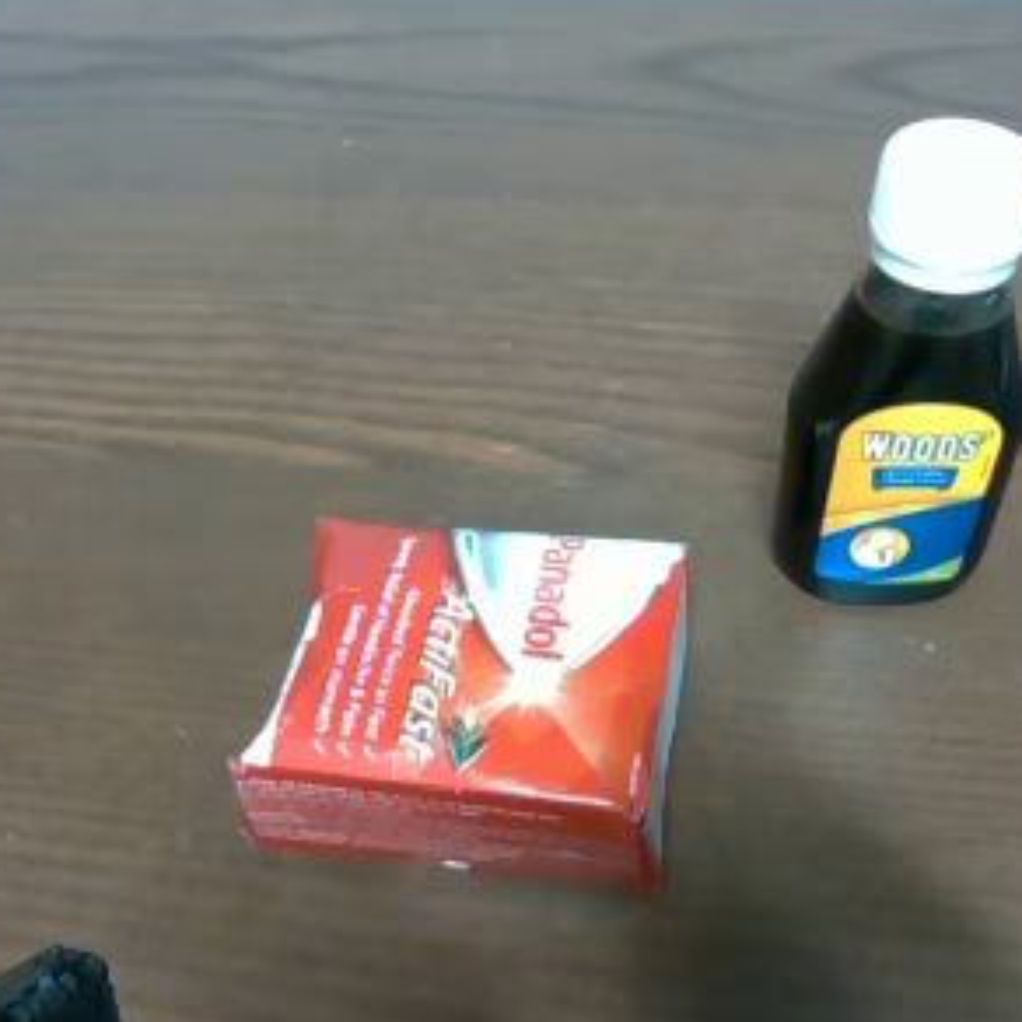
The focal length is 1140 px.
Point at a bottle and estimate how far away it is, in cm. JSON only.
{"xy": [908, 404], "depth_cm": 23.4}
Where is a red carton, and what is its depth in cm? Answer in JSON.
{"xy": [463, 740], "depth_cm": 21.9}
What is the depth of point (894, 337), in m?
0.226
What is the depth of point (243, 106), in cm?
46.0
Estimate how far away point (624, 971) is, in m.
0.223
